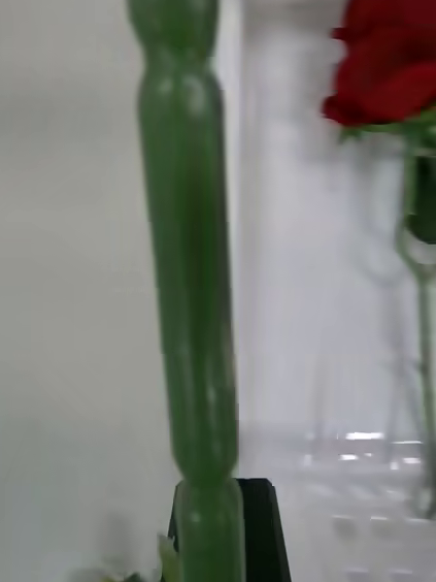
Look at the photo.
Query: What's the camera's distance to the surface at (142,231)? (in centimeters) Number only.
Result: 26.4
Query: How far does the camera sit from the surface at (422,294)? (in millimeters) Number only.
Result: 255
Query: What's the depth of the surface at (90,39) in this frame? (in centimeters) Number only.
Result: 24.6
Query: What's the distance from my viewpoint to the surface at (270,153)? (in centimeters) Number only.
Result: 24.8
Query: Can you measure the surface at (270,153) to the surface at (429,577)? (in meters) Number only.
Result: 0.313
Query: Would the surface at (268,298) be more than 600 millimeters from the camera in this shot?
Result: no
